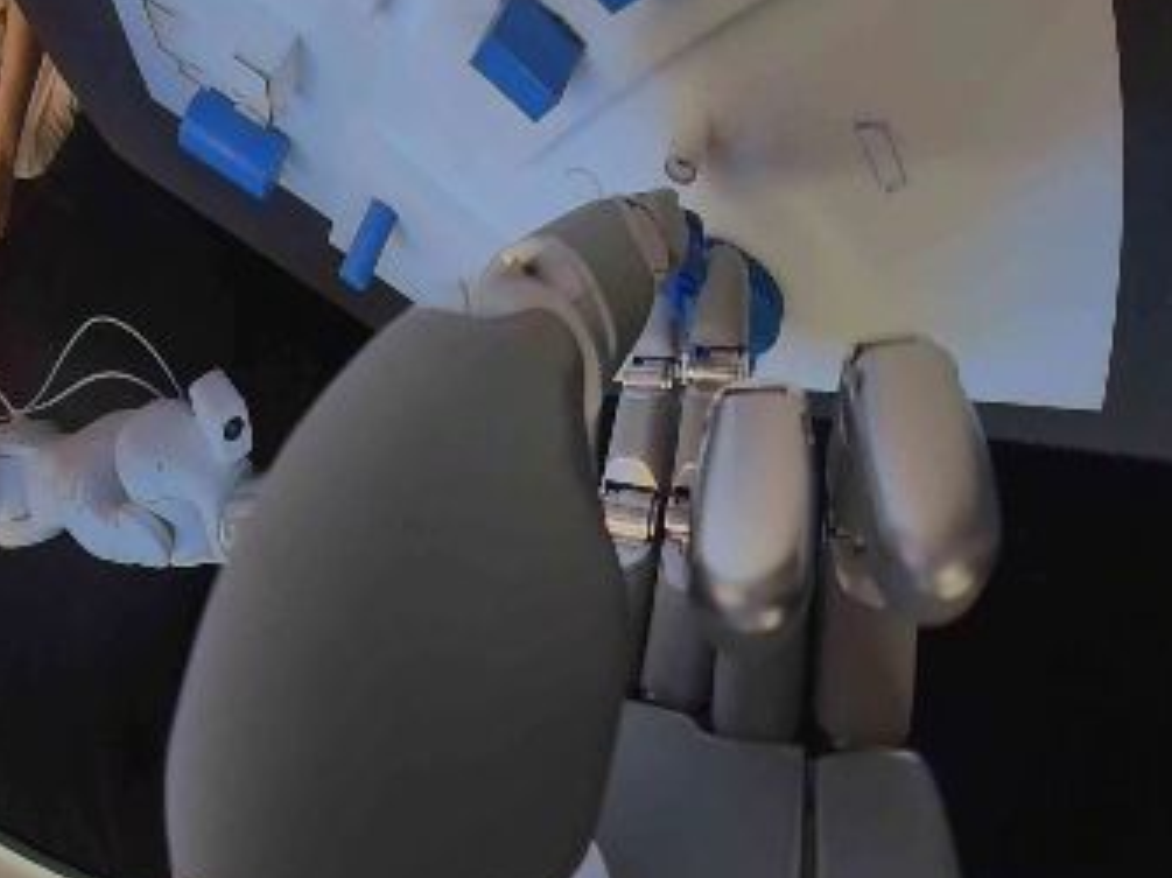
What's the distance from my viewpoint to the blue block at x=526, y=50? 3.8 inches
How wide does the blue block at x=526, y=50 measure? 0.8 inches
